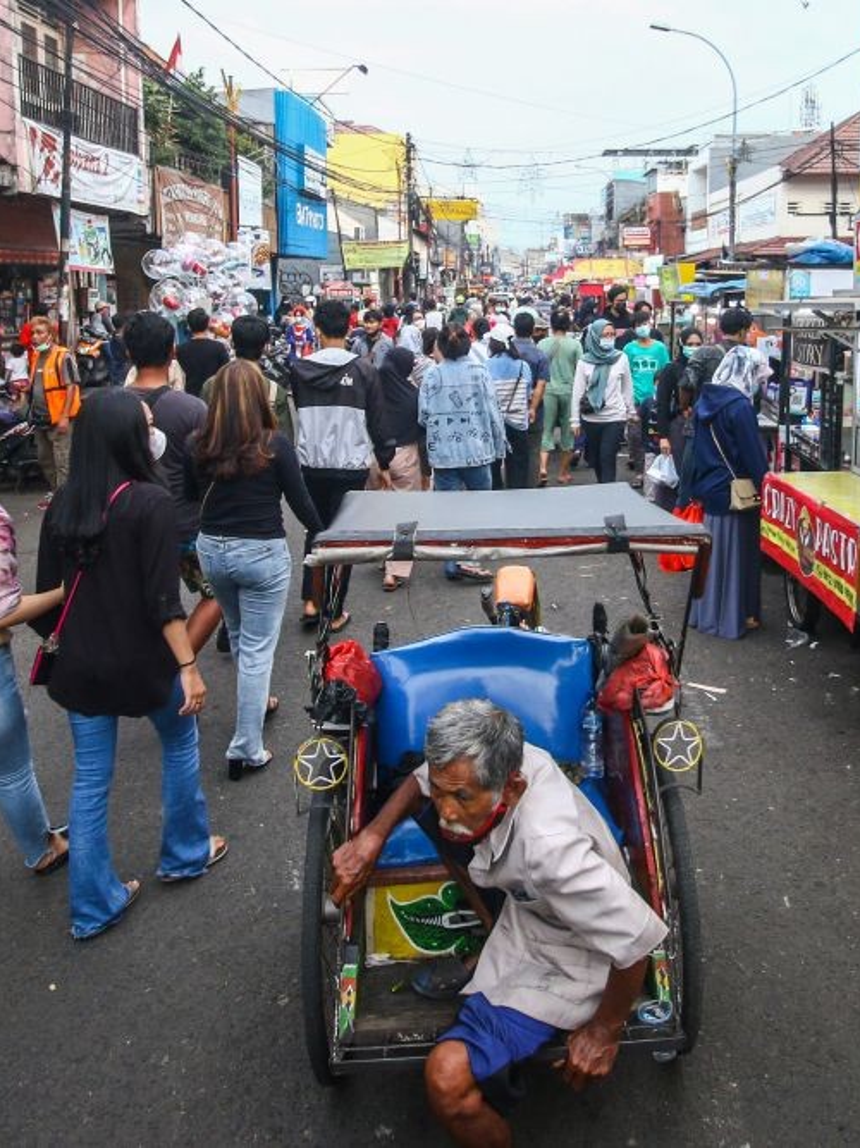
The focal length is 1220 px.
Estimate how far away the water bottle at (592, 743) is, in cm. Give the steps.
Endpoints: (592, 707), (592, 780)
Actual span: about 22.1 cm
Apparent span = 780 - 707 = 73 px
Distance from the camera = focal length * actual span / apparent span = 1220 * 22.1 / 73 = 369.3 cm
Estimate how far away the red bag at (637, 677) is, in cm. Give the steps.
Endpoints: (599, 691), (677, 691)
Actual span: about 21.6 cm
Apparent span = 677 - 599 = 78 px
Distance from the camera = focal length * actual span / apparent span = 1220 * 21.6 / 78 = 337.8 cm
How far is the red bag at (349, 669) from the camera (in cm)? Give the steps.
Endpoints: (327, 651), (381, 687)
Actual span: about 18.6 cm
Apparent span = sqrt((381 - 327)^2 + (687 - 651)^2) = 65 px
Distance from the camera = focal length * actual span / apparent span = 1220 * 18.6 / 65 = 349.1 cm
